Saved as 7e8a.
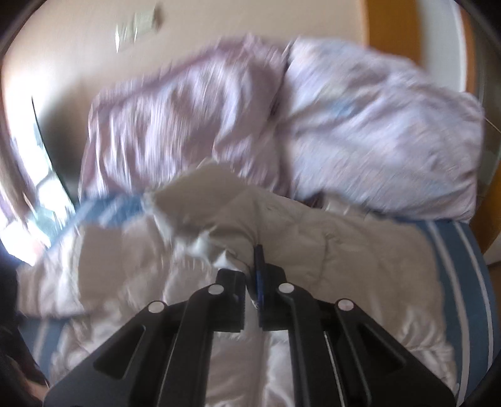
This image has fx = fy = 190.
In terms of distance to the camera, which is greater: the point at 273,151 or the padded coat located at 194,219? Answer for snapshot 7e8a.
the point at 273,151
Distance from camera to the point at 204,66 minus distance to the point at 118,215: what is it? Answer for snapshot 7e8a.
-10.7 cm
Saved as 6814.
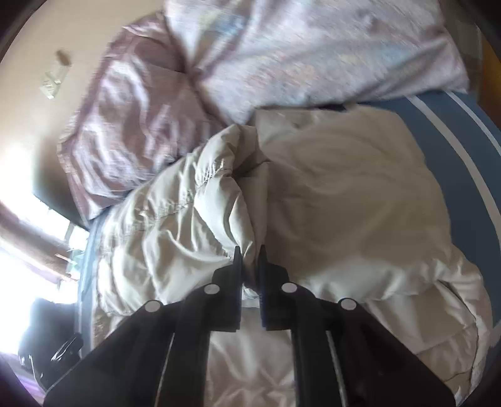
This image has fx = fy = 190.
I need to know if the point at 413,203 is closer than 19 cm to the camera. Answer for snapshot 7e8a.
no
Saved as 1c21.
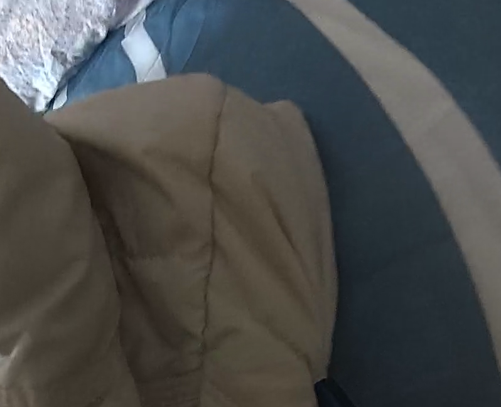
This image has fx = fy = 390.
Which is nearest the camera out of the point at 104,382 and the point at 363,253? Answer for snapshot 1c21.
the point at 104,382
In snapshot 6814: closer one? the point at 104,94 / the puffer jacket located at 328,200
the puffer jacket located at 328,200
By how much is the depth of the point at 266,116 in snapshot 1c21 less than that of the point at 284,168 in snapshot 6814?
2.8 cm
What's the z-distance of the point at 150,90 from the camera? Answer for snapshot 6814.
26.7 cm
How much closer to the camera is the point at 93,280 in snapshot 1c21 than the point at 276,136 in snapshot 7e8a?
27.5 cm
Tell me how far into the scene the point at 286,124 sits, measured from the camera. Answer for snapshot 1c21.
15.4 cm
